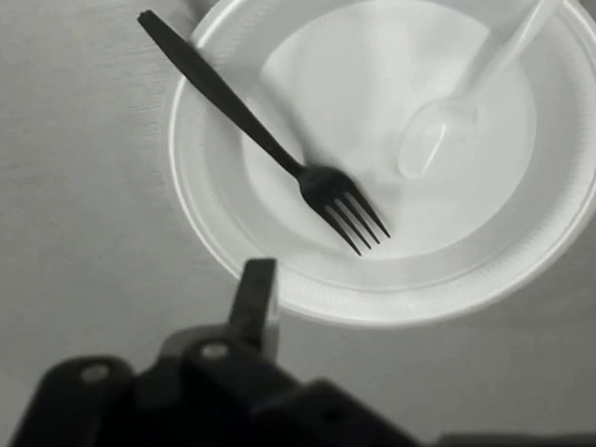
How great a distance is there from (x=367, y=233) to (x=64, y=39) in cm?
18.9

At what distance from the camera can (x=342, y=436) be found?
0.293 feet

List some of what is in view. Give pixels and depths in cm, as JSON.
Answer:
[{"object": "fork", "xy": [253, 128], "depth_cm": 33.1}, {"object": "plate", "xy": [361, 87], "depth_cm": 34.3}]

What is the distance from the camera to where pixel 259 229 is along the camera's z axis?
0.389 metres

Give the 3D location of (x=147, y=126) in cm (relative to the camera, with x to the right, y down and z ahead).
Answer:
(-7.8, -5.1, 36.0)

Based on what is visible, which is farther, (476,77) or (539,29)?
(476,77)

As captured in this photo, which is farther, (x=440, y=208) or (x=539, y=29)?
(x=440, y=208)

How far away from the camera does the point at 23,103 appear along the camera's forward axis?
1.159 feet

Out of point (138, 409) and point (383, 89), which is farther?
point (383, 89)

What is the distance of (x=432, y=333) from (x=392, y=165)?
0.440 ft

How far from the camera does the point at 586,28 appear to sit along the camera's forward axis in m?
0.295

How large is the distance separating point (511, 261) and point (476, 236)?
24 mm

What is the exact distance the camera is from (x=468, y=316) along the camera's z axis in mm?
438

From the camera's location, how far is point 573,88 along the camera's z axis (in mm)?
322

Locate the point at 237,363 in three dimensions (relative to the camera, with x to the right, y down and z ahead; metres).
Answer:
(-0.010, 0.023, 0.114)

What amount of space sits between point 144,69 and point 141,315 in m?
0.168

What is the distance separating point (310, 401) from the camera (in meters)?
0.096

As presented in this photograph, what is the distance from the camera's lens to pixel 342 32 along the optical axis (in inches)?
12.83
